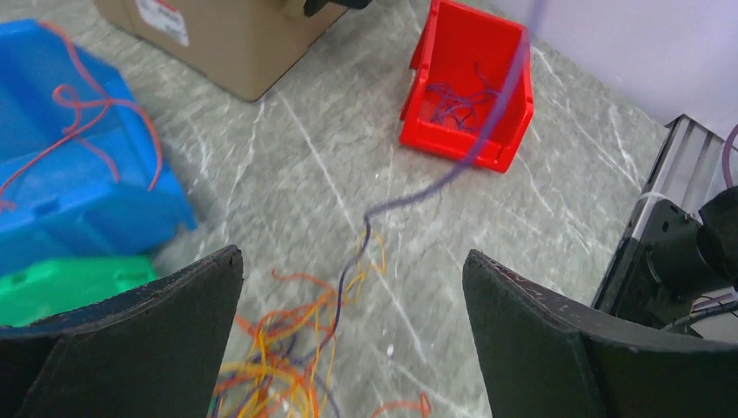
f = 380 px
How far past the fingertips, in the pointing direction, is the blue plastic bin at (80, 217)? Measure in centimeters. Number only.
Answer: 4.9
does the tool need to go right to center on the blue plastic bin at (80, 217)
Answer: no
